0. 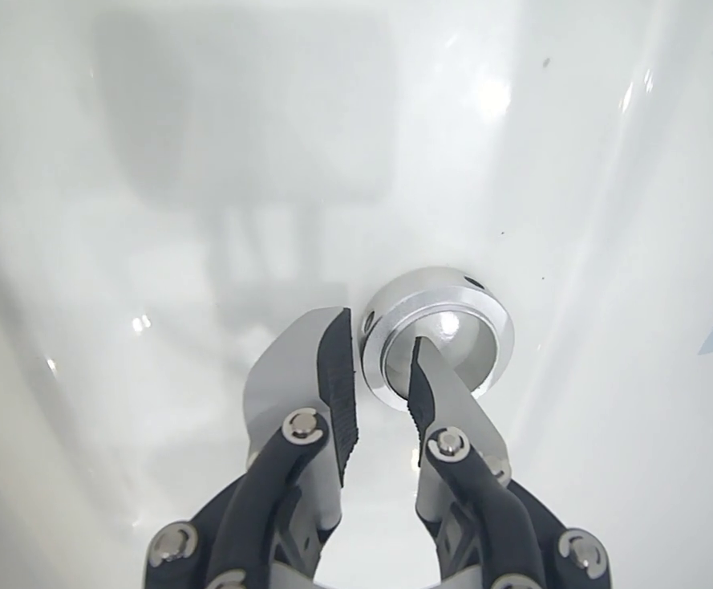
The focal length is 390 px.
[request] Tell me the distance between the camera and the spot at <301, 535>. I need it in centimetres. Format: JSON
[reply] {"result_cm": 7.6}
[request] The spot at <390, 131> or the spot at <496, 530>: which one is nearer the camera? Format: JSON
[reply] {"result": "spot at <496, 530>"}
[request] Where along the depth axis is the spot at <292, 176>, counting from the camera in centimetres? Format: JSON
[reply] {"result_cm": 10.4}
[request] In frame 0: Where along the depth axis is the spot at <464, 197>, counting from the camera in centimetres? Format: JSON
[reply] {"result_cm": 11.2}
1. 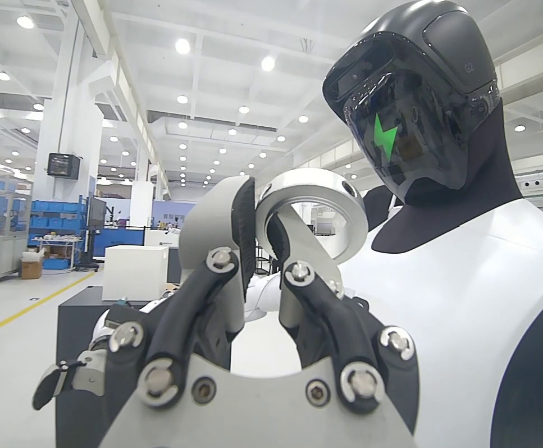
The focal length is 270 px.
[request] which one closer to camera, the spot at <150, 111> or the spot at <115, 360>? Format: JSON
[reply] {"result": "spot at <115, 360>"}
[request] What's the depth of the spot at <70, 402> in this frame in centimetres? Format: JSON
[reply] {"result_cm": 109.2}
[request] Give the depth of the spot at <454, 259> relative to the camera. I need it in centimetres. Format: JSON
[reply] {"result_cm": 26.3}
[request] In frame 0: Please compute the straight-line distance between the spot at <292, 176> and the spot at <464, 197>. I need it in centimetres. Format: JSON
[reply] {"result_cm": 4.8}
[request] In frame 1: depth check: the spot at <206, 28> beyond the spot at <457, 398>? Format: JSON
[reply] {"result": true}
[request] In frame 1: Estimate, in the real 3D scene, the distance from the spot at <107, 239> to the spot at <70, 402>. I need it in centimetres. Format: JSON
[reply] {"result_cm": 595.7}
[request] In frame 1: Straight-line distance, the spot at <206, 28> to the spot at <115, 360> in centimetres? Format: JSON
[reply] {"result_cm": 516.9}
